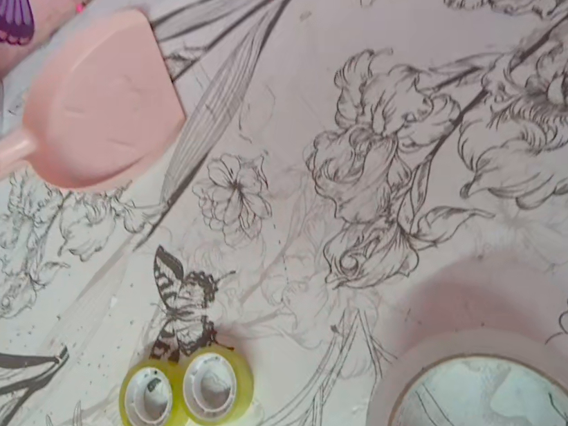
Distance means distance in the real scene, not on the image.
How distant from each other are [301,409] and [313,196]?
119 millimetres

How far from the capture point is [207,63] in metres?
0.358

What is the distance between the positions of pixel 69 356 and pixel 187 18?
26.3 cm

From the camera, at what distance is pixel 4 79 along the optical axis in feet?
1.466

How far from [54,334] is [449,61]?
32.5 cm

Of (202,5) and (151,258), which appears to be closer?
(151,258)

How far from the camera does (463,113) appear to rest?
0.280 metres

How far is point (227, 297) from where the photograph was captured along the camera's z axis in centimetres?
29.8

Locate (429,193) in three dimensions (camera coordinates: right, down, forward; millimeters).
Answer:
(80, -10, 273)

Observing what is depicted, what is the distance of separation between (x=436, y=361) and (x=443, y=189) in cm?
10.0

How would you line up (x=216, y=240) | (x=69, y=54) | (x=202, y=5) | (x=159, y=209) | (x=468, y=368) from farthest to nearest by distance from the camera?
1. (x=69, y=54)
2. (x=202, y=5)
3. (x=159, y=209)
4. (x=216, y=240)
5. (x=468, y=368)

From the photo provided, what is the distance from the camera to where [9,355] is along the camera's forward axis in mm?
348

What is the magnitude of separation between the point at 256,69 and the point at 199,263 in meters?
0.136

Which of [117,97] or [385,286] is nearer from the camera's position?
[385,286]

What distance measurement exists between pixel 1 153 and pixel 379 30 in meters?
0.311

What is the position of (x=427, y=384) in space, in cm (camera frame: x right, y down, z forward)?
(7.3, 8.3, 24.6)

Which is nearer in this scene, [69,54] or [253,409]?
[253,409]

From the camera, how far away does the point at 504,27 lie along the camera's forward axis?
0.941ft

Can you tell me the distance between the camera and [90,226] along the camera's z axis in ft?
1.163

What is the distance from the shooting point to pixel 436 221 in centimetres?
26.8

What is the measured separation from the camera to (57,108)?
398 mm

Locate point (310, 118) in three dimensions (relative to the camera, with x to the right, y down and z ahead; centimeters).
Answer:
(1.5, -5.7, 31.3)

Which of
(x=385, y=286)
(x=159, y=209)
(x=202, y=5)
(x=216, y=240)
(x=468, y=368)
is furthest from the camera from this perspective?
(x=202, y=5)
